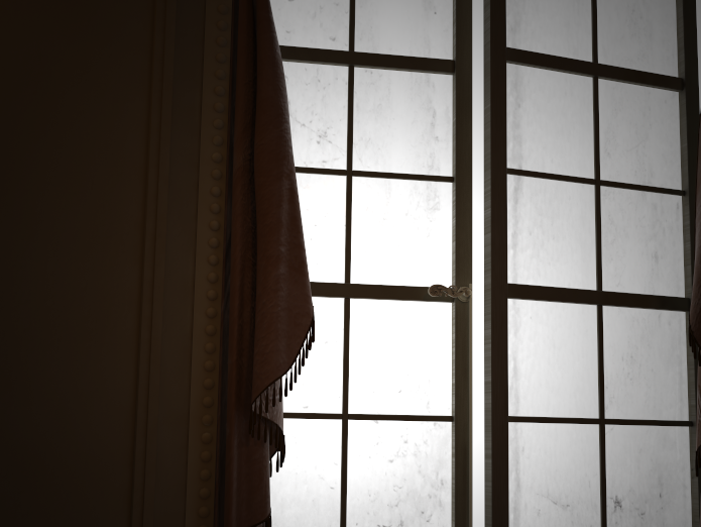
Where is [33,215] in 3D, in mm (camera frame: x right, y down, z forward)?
(-648, -97, 1840)

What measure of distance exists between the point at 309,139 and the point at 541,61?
0.64 m

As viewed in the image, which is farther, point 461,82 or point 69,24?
point 461,82

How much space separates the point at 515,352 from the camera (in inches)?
87.6

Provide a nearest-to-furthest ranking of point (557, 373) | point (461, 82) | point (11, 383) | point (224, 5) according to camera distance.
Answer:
point (11, 383), point (224, 5), point (557, 373), point (461, 82)

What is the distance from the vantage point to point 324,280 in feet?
7.51

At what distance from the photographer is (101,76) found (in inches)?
76.9

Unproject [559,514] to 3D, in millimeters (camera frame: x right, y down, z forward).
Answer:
(519, 622, 2187)

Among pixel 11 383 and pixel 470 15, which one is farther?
pixel 470 15

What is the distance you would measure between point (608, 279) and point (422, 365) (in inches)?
21.5

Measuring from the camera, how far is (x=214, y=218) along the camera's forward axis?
6.54 feet

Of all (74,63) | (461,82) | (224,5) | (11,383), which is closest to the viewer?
(11,383)

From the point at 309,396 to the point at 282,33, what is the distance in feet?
3.12

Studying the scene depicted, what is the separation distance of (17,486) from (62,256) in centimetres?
47

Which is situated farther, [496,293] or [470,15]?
[470,15]

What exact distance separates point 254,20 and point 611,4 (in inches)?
40.8

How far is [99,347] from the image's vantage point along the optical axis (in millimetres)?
1851

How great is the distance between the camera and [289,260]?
74.6 inches

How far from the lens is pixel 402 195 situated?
2364 millimetres

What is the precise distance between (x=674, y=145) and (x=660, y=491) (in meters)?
0.94

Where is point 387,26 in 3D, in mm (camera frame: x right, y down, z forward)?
(100, -632, 2447)

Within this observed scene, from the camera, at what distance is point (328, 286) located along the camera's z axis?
2276mm

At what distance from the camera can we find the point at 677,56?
8.39ft
